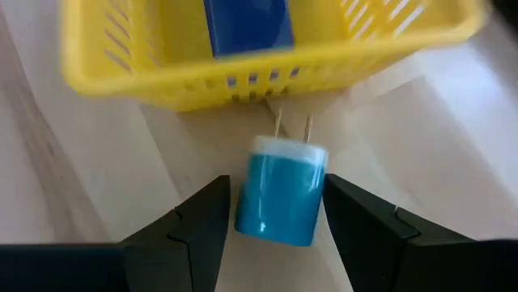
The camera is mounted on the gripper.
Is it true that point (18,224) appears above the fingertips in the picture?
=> No.
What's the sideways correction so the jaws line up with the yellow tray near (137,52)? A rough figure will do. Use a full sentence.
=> The lateral offset of the yellow tray from the gripper fingertips is 6 cm left.
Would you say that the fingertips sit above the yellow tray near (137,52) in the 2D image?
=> No.
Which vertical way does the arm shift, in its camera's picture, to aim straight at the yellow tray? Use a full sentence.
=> To aim directly at the yellow tray, the end effector must shift, in its own camera frame, up.
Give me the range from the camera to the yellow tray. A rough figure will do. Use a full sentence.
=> Judging by eye, the yellow tray is 10 cm from the camera.
